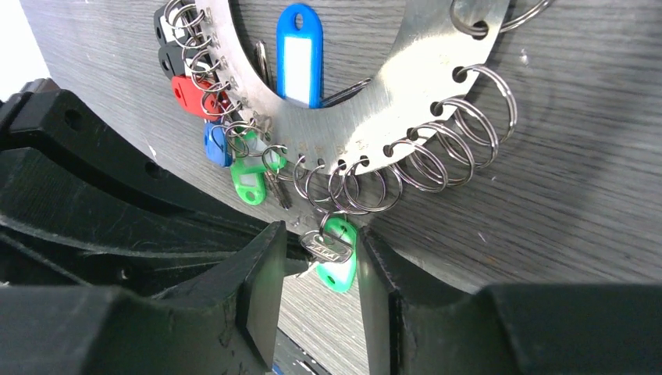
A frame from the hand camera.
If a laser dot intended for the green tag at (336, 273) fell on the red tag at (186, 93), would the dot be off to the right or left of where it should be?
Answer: Left.
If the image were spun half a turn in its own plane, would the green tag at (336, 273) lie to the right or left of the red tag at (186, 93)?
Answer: Left.
